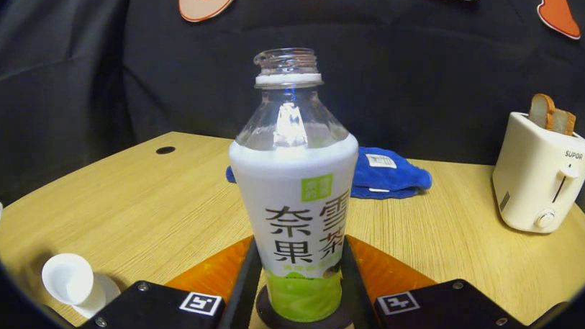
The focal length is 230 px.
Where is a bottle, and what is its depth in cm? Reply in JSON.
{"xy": [294, 147], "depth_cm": 8.4}
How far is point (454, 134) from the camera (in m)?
0.369
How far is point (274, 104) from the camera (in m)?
0.093
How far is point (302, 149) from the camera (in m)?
0.084
